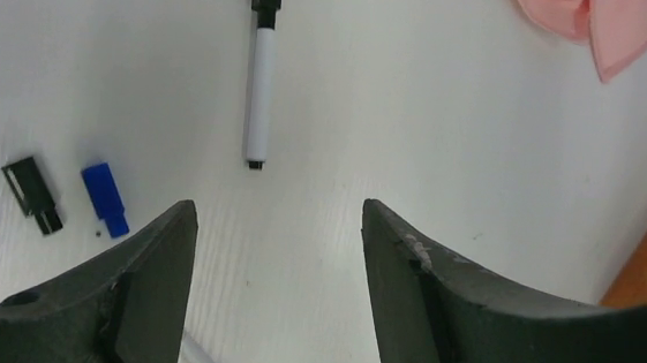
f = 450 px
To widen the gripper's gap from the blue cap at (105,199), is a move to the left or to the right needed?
right
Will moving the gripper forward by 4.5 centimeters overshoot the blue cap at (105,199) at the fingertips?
Yes
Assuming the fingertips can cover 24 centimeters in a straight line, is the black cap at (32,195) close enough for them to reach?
Yes
